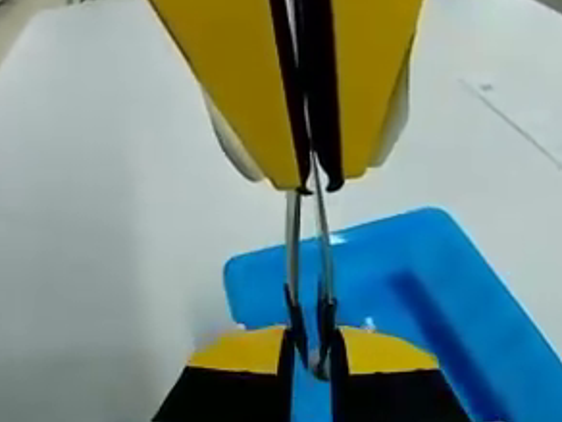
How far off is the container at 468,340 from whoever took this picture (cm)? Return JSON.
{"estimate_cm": 19.5}
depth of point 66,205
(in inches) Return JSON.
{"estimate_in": 10.8}
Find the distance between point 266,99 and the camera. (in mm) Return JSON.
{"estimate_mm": 56}
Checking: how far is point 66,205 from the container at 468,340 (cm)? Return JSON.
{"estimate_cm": 27.9}
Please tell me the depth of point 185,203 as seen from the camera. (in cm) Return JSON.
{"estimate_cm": 28.3}
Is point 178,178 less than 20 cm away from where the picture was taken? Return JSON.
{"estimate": false}
